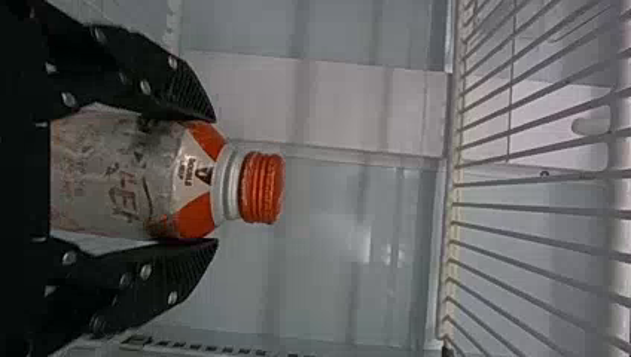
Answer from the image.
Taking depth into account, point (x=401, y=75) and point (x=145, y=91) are 246mm apart.
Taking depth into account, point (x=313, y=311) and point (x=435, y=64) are 271mm apart.
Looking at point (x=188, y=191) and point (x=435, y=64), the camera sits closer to point (x=188, y=191).
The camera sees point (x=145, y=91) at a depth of 124mm.
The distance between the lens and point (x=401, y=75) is 311mm.
